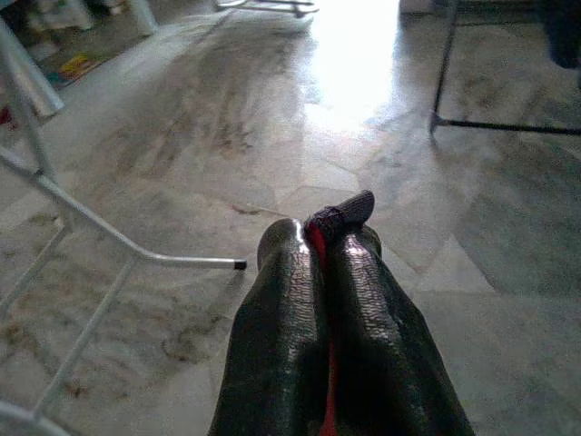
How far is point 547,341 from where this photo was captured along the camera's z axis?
2.202 feet

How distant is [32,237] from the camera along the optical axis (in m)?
0.97

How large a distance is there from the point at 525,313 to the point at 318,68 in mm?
1004

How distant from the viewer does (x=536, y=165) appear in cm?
94.3

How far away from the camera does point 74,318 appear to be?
2.692 ft

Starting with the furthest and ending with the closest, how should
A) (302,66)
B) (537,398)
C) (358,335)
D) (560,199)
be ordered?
(302,66) → (560,199) → (537,398) → (358,335)

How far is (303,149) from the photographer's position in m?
1.06

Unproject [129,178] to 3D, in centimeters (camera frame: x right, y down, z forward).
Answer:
(-47.1, -11.3, 105.7)

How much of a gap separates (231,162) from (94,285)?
1.546ft

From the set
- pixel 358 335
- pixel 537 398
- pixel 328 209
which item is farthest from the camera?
pixel 537 398

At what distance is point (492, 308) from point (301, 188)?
1.676ft

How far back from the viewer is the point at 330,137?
3.544ft

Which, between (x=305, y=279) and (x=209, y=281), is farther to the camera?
(x=209, y=281)

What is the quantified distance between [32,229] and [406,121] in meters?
1.09

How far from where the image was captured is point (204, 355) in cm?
73.3

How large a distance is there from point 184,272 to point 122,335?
182 millimetres

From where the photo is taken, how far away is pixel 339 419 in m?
0.06

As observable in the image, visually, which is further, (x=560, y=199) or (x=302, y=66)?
(x=302, y=66)

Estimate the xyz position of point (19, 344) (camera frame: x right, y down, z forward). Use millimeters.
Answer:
(-593, 274, 796)

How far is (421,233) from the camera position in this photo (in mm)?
849

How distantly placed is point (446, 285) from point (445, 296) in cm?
2.6

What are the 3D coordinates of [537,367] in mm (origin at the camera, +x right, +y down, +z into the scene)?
(427, 262, 645)
